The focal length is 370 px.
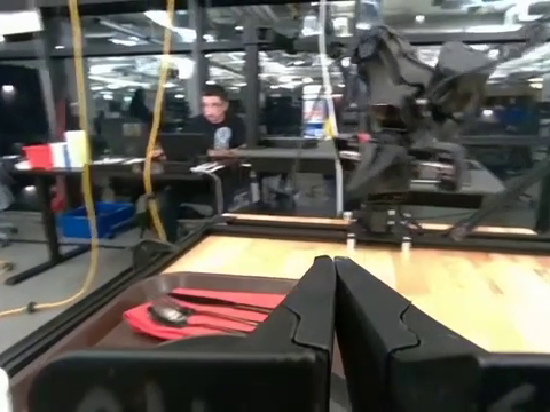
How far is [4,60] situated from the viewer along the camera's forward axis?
12.909ft

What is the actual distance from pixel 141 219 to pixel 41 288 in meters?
1.225

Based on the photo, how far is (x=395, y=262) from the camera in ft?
2.183

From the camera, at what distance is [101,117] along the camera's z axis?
393.8 centimetres

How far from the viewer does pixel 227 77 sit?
11.582 ft

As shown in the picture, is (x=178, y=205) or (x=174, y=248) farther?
(x=178, y=205)

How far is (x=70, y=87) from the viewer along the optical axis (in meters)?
3.914

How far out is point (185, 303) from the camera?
0.522m

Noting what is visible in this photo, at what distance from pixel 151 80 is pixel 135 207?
1.300m

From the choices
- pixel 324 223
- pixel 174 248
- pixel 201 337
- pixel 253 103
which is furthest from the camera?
pixel 253 103

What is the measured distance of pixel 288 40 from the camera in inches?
48.71

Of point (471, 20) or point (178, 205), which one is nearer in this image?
point (178, 205)

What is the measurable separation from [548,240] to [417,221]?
0.836ft

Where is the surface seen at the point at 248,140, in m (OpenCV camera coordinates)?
(-0.087, -0.216, 1.224)

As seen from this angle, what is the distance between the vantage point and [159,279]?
563mm

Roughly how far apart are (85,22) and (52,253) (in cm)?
239.8

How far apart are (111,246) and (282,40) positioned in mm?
2736

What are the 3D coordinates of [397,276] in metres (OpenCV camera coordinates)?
(0.203, 0.117, 0.605)

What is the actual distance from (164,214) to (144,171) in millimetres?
508

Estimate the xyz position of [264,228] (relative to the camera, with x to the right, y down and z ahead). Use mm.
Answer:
(-24, 50, 841)

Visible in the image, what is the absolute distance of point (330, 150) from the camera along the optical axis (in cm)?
115.1

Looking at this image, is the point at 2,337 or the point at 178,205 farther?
the point at 178,205

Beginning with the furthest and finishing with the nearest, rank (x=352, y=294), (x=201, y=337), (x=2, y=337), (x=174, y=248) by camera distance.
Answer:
(x=2, y=337)
(x=174, y=248)
(x=201, y=337)
(x=352, y=294)
